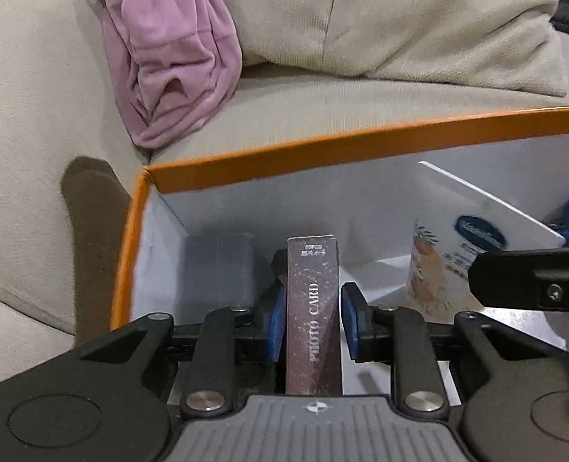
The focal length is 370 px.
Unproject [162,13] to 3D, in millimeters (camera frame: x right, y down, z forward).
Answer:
(-99, -166, 242)

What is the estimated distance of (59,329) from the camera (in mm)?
233

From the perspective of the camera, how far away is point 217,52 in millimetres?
286

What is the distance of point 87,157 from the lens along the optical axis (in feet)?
0.851

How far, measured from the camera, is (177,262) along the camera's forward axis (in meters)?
0.153

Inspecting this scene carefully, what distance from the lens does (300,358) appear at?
0.119 meters

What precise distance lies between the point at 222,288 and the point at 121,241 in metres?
0.112

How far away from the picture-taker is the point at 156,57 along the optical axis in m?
0.257

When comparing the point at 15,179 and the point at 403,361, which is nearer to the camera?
the point at 403,361

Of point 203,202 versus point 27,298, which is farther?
point 27,298

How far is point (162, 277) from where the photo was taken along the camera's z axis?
0.141 m

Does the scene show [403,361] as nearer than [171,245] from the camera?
Yes

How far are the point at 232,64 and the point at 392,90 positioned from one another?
137mm

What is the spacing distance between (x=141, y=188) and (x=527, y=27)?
32.0cm

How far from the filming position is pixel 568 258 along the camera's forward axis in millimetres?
79

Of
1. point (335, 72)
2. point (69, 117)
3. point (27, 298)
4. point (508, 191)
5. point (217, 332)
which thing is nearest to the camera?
point (217, 332)

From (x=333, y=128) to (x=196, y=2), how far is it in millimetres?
157

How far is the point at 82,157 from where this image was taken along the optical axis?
0.257m

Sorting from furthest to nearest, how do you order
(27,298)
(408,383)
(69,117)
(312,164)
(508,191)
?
(69,117)
(27,298)
(508,191)
(312,164)
(408,383)

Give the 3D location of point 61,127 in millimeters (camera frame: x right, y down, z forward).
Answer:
(-178, -77, 247)

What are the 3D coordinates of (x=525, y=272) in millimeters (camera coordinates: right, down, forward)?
(70, 13, 92)

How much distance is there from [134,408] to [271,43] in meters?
0.295

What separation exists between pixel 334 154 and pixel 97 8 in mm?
310
